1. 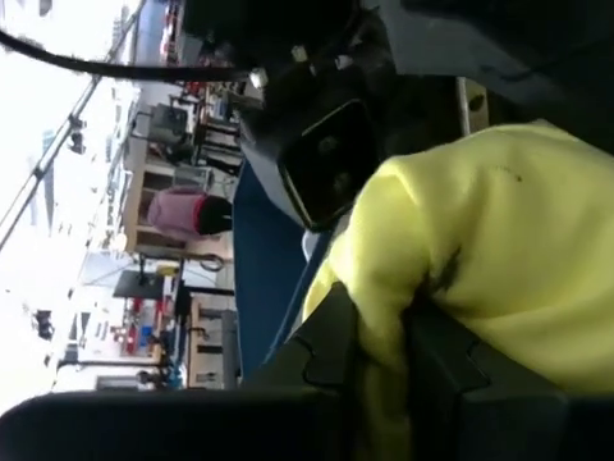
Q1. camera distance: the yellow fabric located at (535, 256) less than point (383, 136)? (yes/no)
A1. yes

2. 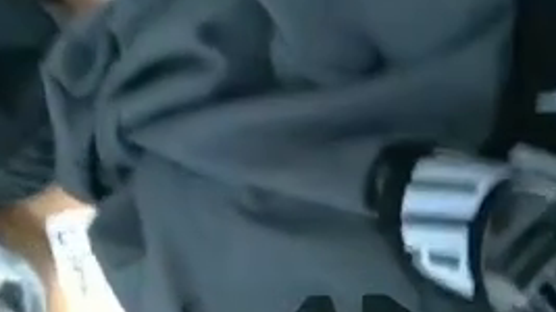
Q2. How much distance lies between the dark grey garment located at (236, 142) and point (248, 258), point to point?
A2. 3.6 centimeters

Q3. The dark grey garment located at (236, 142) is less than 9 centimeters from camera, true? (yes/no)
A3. no

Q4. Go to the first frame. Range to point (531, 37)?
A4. 9.9 centimeters

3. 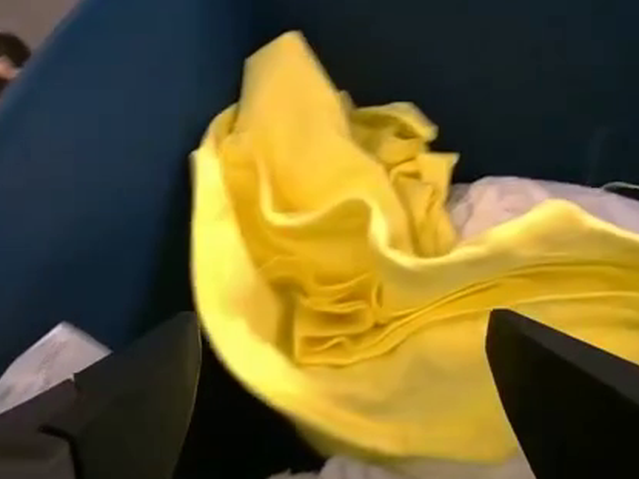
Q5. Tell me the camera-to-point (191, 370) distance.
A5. 9.6 centimeters

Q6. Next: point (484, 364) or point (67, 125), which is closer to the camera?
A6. point (67, 125)

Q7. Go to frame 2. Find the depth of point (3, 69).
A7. 24.0 centimeters

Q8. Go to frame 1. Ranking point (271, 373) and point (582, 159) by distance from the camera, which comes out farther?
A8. point (582, 159)

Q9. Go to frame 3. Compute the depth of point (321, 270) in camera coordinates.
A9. 25.4 centimeters

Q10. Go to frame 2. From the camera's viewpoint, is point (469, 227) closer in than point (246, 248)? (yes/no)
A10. yes

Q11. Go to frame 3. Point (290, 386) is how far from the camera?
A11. 21.6 centimeters

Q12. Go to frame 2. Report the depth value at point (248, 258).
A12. 20.4 centimeters

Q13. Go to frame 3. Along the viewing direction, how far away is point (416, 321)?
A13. 22.8 centimeters

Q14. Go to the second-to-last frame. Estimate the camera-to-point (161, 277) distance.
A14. 21.6 centimeters

